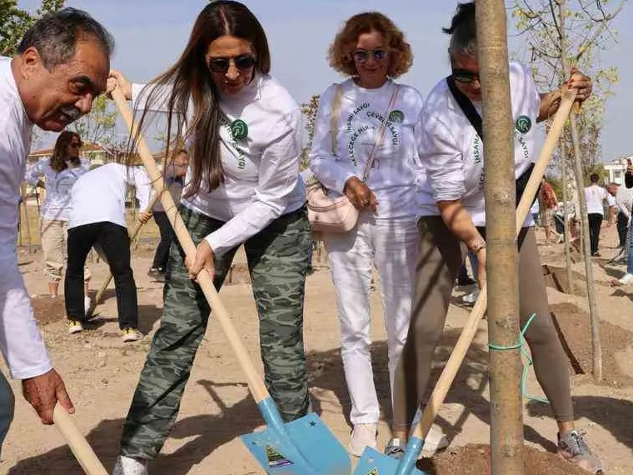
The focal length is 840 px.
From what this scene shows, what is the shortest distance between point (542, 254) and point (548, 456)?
13.2m

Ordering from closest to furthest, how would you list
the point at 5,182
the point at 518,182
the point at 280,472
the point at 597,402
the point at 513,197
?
the point at 513,197 < the point at 5,182 < the point at 280,472 < the point at 518,182 < the point at 597,402

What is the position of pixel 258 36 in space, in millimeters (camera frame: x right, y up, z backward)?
(-237, 842, -3554)

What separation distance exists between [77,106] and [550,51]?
5.23 metres

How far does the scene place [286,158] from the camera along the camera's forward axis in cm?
355

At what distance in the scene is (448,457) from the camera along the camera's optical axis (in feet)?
11.9

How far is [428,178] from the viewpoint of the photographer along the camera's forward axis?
380 centimetres

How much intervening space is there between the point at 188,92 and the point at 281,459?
1534 mm

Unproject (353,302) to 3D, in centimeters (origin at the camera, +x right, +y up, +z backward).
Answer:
(19, -32, -429)

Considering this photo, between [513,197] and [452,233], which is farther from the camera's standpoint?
[452,233]

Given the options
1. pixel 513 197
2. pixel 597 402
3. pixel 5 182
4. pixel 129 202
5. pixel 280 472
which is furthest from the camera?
pixel 129 202

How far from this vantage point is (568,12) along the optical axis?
580 centimetres

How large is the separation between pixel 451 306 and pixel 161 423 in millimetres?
6154

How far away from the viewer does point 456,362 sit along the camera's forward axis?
3.51 meters

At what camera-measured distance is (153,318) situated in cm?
916

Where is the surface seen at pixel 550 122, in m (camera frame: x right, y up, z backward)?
(1.07, 0.52, -3.75)

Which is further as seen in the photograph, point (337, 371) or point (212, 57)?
point (337, 371)

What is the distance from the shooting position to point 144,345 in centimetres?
769

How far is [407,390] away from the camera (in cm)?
398

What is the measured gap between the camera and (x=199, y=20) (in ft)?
11.6

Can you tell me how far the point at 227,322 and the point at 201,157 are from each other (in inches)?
28.6

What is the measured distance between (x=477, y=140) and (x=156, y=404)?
69.8 inches

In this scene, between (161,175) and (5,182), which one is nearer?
(5,182)
